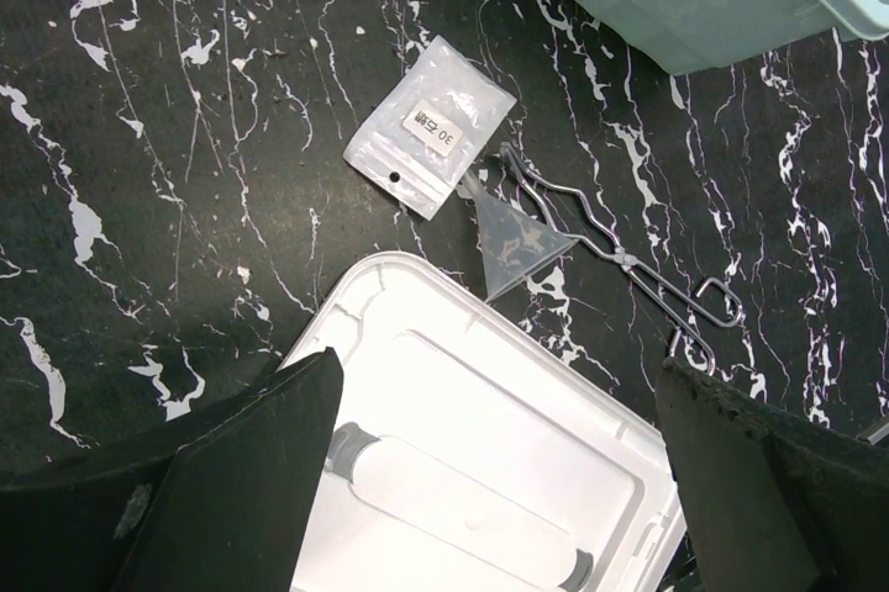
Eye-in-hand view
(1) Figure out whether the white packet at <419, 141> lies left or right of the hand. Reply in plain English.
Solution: The white packet at <419, 141> is positioned to the gripper's left.
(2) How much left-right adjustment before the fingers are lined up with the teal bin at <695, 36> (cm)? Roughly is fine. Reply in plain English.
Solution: Lining my fingers up with the teal bin at <695, 36> takes a sideways move of 12 centimeters to the right.
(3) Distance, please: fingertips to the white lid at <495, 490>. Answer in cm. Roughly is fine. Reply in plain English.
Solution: Right now, the white lid at <495, 490> is 21 centimeters from the gripper tips.
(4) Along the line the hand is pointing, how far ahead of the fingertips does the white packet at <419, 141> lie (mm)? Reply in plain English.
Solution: Moving straight along its axis, the tool tip reaches the level of the white packet at <419, 141> after 175 millimeters.
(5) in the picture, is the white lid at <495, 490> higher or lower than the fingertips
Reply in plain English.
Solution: The white lid at <495, 490> is lower in the picture.
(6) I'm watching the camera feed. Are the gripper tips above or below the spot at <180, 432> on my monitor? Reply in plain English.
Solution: The gripper tips appear above the spot at <180, 432> in the 2D image.
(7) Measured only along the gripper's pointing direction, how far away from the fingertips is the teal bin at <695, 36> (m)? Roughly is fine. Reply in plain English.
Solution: The teal bin at <695, 36> lies ahead of the gripper tips, along the gripper axis, by 0.25 meters.
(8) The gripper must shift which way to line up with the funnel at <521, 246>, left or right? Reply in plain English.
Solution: With the gripper as reference, the funnel at <521, 246> sits to the right.
